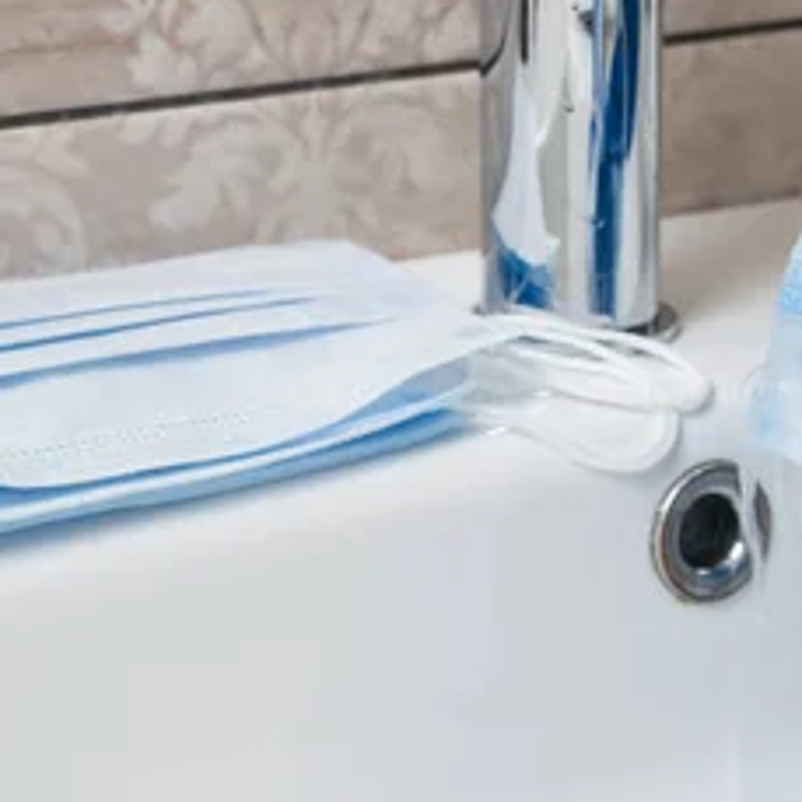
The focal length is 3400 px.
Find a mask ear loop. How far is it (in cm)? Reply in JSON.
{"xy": [586, 383], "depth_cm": 88.5}
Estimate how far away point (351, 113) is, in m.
0.949
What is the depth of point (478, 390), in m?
0.881
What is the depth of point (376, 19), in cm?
94.3
